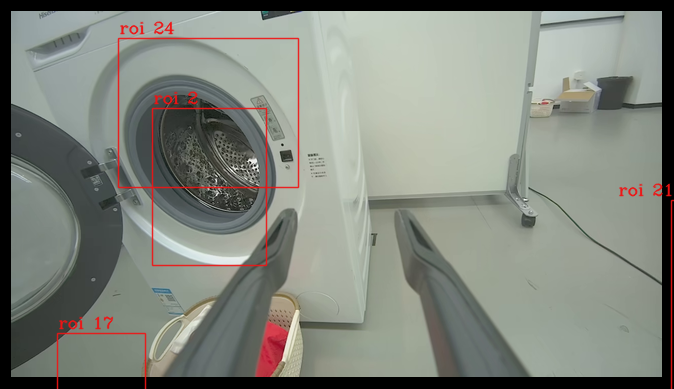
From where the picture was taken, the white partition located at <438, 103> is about 0.843 metres away.
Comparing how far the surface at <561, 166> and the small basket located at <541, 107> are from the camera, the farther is the small basket located at <541, 107>.
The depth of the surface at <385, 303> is 0.628 metres.
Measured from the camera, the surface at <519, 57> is 0.745 metres away.
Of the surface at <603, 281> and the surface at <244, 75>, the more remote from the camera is the surface at <603, 281>.
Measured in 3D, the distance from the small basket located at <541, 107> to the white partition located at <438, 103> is 2.075 metres.
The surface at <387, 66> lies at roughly 0.819 metres from the camera.
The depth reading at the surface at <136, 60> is 0.380 metres.
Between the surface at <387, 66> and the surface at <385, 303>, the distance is 0.722 metres.
